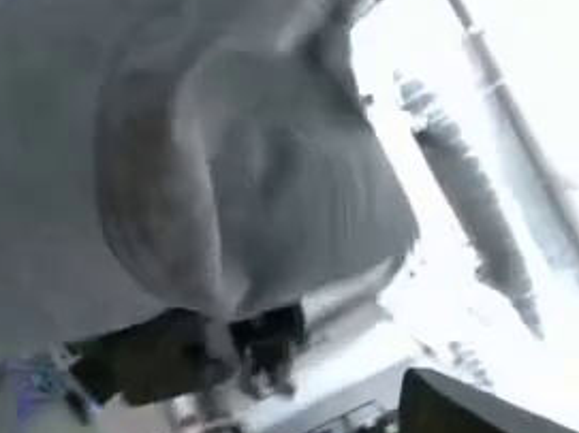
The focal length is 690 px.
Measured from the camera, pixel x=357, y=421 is 4.77 metres away.
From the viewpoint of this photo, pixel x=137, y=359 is 0.31 metres away.
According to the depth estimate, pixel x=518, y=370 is 4.77 metres from the camera.
